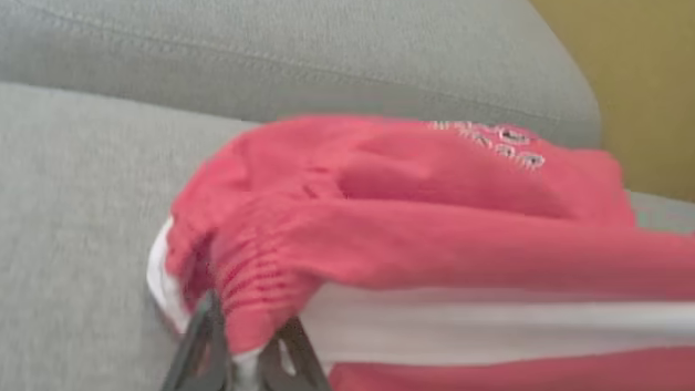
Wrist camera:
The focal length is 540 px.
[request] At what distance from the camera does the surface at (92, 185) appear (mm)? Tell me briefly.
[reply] The scene depth at the surface at (92, 185) is 189 millimeters.
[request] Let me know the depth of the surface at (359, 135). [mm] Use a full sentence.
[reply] From where the picture was taken, the surface at (359, 135) is about 128 millimeters away.
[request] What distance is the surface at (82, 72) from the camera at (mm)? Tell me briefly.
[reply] The depth of the surface at (82, 72) is 340 millimeters.
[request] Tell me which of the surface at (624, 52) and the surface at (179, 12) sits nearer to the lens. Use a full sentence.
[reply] For the surface at (624, 52) versus the surface at (179, 12), closer to the camera is the surface at (179, 12).
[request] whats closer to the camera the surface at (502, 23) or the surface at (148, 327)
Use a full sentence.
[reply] Out of the surface at (502, 23) and the surface at (148, 327), closest to the camera is the surface at (148, 327).
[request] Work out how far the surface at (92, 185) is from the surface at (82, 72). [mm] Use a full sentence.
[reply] From the surface at (92, 185) to the surface at (82, 72) it is 187 millimeters.
